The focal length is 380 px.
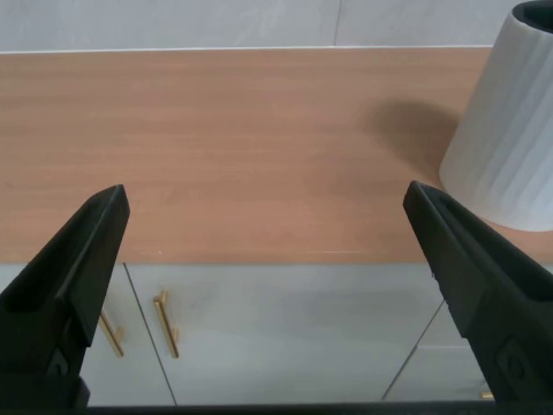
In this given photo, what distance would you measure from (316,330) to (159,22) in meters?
0.70

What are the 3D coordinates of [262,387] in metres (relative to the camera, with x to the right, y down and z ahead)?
(-0.028, 0.335, 0.688)

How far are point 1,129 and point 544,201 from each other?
73.6 cm

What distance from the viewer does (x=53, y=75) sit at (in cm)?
71.2

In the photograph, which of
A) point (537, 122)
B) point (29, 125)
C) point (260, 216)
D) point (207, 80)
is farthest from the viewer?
point (207, 80)

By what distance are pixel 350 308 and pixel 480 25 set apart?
0.72 meters

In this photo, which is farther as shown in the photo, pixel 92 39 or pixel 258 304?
pixel 92 39

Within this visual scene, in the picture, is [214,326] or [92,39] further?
[92,39]

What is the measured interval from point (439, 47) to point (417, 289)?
0.65 m

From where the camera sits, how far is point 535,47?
0.33m

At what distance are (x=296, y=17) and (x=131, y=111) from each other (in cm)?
41.9

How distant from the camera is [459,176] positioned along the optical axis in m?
0.44

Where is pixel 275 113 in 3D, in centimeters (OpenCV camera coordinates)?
(-0.3, -15.3, 61.8)

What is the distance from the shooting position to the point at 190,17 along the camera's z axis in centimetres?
78.3

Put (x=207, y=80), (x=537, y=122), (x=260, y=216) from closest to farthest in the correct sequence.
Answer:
(x=537, y=122)
(x=260, y=216)
(x=207, y=80)

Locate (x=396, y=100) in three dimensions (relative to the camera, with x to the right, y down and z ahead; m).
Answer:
(0.204, -0.183, 0.666)

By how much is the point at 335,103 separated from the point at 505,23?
312 millimetres

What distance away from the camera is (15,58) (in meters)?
0.78

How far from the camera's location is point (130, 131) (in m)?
0.56

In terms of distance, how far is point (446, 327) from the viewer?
1.773 feet

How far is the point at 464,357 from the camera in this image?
2.044ft

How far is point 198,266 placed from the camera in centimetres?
38.6

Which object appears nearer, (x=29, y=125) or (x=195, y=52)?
(x=29, y=125)
